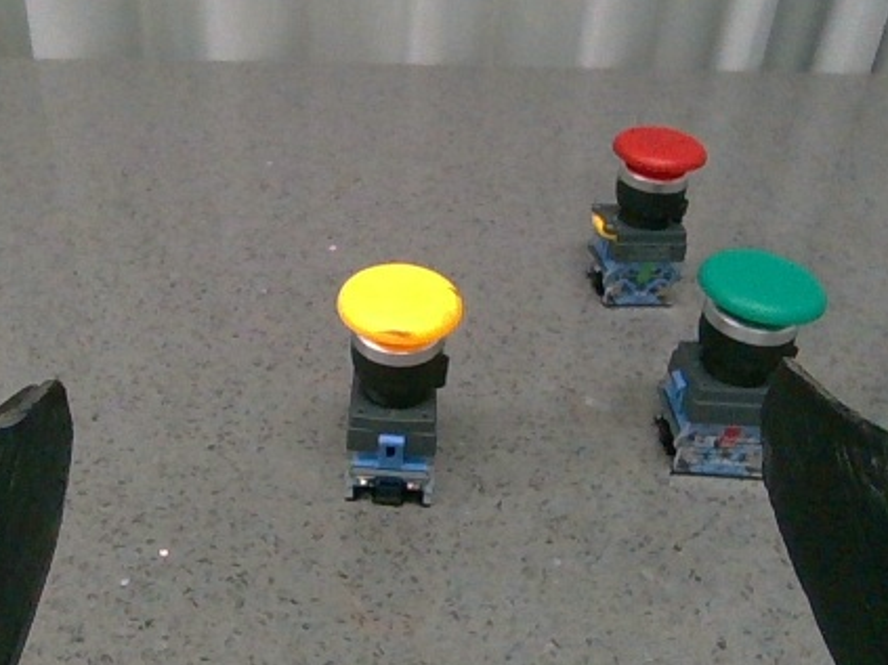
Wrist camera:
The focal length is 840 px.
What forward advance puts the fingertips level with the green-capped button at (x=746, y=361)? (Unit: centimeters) Approximately 13.2 cm.
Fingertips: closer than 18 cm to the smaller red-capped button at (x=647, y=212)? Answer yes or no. No.
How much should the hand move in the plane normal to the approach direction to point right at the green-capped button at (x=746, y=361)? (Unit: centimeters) 12.7 cm right; 10.3 cm down.
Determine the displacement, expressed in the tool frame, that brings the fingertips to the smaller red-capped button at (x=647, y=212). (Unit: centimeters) 13.2 cm right; 10.8 cm down; 24.0 cm forward.
